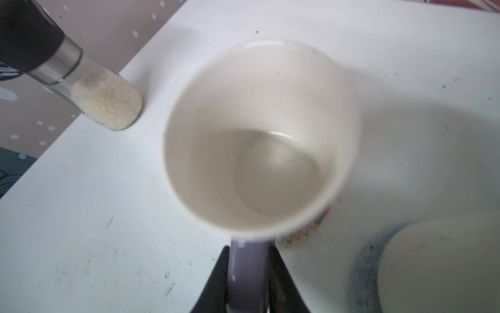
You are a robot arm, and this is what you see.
wrist image vertical delta from the gripper axis to the grey-blue woven coaster at (364, 270) = Down by 3 cm
the grey-blue woven coaster at (364, 270) horizontal side vs hand = Right
forward gripper travel left to the grey-blue woven coaster at (364, 270) = 1 cm
